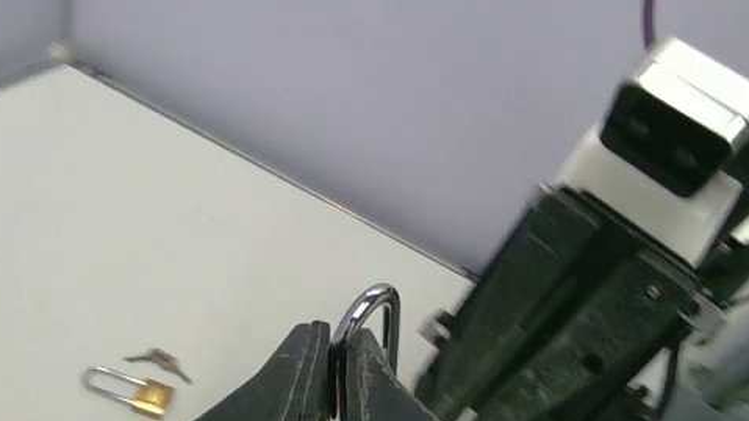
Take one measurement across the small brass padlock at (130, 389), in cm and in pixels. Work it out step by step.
True size ~ 7.6 cm
Endpoints: (84, 371), (167, 404)
Size in pixels = sqrt((167 - 84)**2 + (404 - 371)**2) = 89 px
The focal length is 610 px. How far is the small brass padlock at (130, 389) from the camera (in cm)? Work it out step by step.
Distance from the camera = focal length * true size / size in pixels = 610 * 7.6 / 89 = 52.1 cm
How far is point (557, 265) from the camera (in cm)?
21.7
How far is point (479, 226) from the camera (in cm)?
83.9
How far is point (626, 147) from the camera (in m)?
0.218
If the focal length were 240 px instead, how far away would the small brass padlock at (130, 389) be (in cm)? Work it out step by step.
Distance from the camera = focal length * true size / size in pixels = 240 * 7.6 / 89 = 20.5 cm
